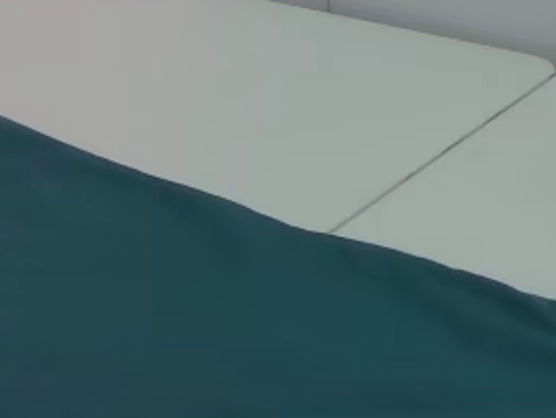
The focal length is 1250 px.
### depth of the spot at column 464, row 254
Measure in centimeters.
57.8cm

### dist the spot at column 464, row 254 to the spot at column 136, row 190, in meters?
0.168m

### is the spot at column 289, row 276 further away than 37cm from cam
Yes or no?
yes

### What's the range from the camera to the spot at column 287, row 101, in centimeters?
75.9cm

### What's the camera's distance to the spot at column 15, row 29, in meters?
0.884m

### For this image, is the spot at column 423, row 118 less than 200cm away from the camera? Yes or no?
yes

